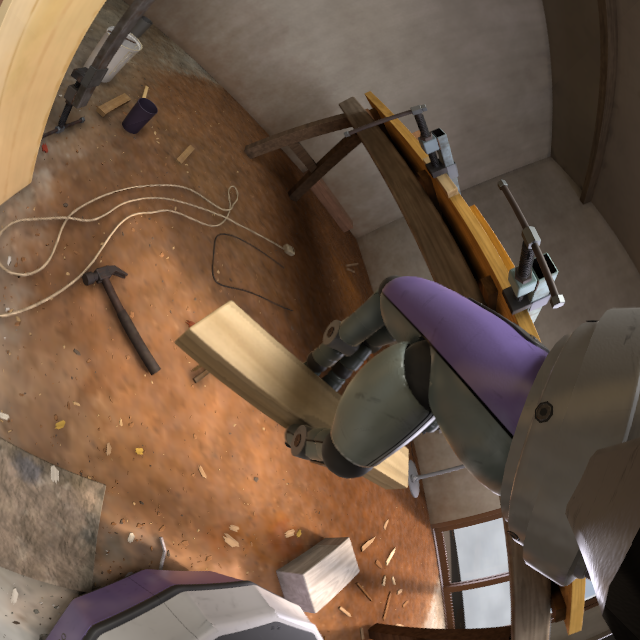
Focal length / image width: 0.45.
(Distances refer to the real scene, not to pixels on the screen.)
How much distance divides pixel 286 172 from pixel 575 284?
2858mm

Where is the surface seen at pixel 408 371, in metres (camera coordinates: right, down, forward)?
(0.026, 0.015, 0.080)

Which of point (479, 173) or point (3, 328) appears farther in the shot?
point (479, 173)

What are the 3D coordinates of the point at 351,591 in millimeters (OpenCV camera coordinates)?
(130, 1120, 801)

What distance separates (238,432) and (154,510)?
0.346 m

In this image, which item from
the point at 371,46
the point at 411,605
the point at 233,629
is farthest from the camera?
the point at 371,46

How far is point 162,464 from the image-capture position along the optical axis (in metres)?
0.509

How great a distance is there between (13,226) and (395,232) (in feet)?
11.131

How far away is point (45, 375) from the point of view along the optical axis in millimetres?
350

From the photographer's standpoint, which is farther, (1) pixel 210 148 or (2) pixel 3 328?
(1) pixel 210 148

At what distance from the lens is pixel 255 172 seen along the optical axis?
5.030ft

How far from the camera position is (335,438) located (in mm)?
96

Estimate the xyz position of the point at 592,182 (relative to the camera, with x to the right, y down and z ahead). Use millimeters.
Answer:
(2800, -1413, 1741)

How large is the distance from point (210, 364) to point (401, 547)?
1.943m

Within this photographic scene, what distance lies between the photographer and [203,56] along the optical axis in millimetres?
1312

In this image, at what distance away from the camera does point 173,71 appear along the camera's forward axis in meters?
1.048

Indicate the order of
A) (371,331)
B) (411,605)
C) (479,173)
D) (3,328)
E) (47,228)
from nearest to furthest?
(371,331) < (3,328) < (47,228) < (411,605) < (479,173)

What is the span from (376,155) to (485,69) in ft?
6.593

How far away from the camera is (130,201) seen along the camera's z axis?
0.659m

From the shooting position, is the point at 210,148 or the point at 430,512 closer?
the point at 210,148

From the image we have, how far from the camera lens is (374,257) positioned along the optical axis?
128.78 inches

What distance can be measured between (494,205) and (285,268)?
2.690m

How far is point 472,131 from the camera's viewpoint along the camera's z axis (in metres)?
2.175
